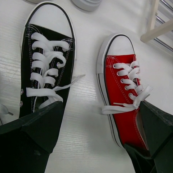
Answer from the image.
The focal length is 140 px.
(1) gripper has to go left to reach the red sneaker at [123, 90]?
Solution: no
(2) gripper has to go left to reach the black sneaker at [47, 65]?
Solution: yes
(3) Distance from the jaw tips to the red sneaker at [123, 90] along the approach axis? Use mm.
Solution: 89 mm
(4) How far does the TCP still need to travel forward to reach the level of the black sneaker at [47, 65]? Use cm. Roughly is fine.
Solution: 6 cm
